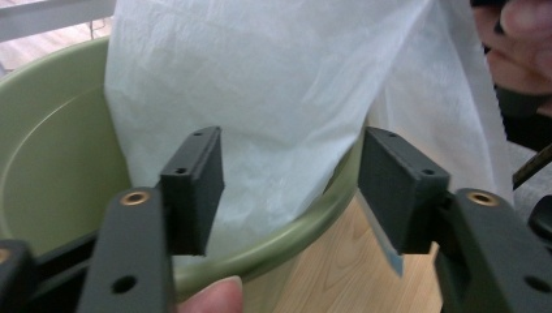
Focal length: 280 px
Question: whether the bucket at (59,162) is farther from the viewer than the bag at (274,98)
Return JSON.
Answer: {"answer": true}

